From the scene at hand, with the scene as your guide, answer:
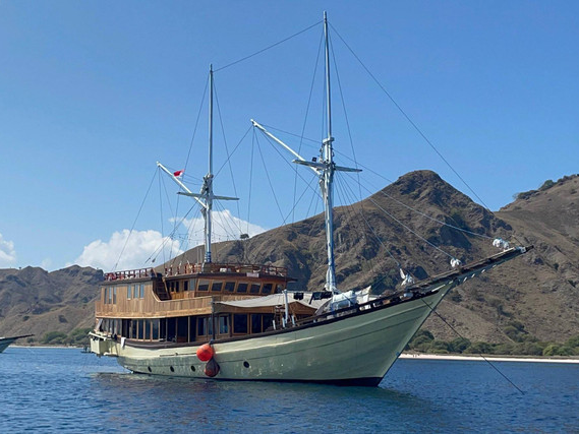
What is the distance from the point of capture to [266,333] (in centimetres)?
3411

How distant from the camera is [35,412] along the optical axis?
98.2 feet

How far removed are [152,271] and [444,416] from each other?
74.5 ft

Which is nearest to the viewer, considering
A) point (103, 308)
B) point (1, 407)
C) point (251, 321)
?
point (1, 407)

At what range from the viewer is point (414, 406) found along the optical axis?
31972mm

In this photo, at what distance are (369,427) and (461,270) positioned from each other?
1065cm

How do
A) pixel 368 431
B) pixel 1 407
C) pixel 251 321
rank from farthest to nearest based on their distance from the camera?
pixel 251 321, pixel 1 407, pixel 368 431

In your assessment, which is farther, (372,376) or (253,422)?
(372,376)

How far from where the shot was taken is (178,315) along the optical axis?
40.4 metres

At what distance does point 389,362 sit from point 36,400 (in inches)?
728

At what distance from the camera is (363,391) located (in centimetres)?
3364

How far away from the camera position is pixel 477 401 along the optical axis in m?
36.9

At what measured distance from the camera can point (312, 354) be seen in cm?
3322

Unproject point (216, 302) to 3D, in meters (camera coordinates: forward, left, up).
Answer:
(37.42, 4.12, -4.81)

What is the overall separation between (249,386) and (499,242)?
14.8 m

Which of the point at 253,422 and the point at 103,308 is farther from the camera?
the point at 103,308

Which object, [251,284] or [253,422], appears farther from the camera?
[251,284]

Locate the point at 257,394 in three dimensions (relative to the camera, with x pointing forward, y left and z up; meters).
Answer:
(32.04, 1.52, -8.56)

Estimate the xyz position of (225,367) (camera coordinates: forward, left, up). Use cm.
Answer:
(3650, 351, -826)

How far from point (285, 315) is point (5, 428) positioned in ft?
51.3

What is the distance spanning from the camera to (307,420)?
25565mm

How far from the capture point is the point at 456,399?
37.4m

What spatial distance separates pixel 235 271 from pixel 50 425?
17.6 meters
